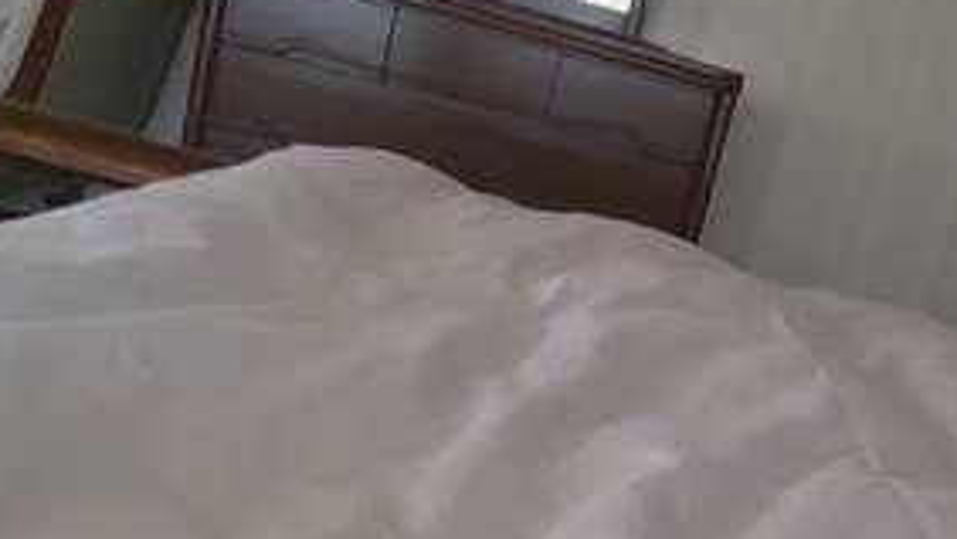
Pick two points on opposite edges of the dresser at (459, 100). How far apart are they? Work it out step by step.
Physical size ≈ 113.2 cm
Opposite edges: (202, 38), (717, 162)
Apparent size = √((717 - 202)² + (162 - 38)²) = 530 px
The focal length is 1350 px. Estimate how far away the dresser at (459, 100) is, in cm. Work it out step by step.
Distance from the camera = focal length × physical size / apparent size = 1350 × 113.2 / 530 = 288.3 cm
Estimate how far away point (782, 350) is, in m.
0.914
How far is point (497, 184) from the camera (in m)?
2.959
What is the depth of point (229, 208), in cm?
81.4
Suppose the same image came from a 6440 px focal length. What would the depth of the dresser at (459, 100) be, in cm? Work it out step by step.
Distance from the camera = focal length × physical size / apparent size = 6440 × 113.2 / 530 = 1375.5 cm
